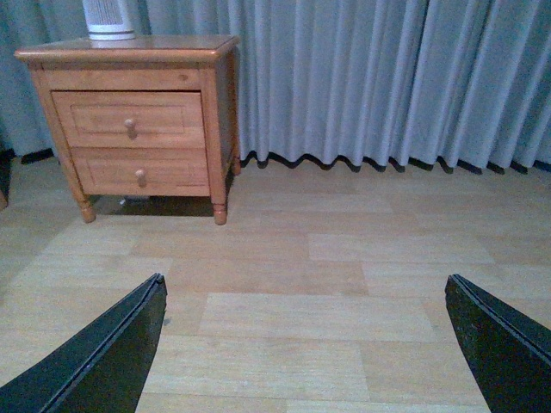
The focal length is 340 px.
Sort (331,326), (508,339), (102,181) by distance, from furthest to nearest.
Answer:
(102,181) → (331,326) → (508,339)

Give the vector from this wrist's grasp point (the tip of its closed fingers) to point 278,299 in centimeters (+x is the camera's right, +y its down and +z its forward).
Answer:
(-0.1, 19.3, 72.9)

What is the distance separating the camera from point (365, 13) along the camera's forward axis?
3.482 ft

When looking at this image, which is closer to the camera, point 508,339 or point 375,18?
point 508,339

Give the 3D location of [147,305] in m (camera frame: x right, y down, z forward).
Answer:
(-0.033, 0.024, 0.087)

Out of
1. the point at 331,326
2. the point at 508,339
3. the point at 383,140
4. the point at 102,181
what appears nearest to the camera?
the point at 508,339

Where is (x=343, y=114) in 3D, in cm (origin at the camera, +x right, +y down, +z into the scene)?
(24.7, -34.7, 124.0)

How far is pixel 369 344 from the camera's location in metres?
0.715

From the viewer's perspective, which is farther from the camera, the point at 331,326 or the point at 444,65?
the point at 444,65

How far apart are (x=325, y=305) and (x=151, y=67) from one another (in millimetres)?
701

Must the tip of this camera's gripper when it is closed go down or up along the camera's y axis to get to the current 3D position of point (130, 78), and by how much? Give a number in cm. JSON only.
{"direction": "up", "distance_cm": 34.2}

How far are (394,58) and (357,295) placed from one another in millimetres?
799

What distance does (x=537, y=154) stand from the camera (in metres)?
1.278

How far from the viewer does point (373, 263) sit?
945mm

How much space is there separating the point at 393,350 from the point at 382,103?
2.826ft

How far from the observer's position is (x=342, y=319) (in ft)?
2.539

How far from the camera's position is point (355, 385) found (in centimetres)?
63.6

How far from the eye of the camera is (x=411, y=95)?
3.926 feet

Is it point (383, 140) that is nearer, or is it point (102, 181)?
point (102, 181)

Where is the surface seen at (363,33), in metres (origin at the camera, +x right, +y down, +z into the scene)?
(0.281, -0.569, 1.090)

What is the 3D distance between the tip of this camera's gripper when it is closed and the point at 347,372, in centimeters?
64.2

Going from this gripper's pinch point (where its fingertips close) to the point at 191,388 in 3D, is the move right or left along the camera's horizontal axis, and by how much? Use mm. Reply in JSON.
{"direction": "left", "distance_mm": 164}

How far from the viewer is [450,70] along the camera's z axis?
3.718 ft

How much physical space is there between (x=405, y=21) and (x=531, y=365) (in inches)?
48.17

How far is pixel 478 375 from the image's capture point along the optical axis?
0.087 m

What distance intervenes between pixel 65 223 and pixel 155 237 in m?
0.312

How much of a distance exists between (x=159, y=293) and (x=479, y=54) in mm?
1338
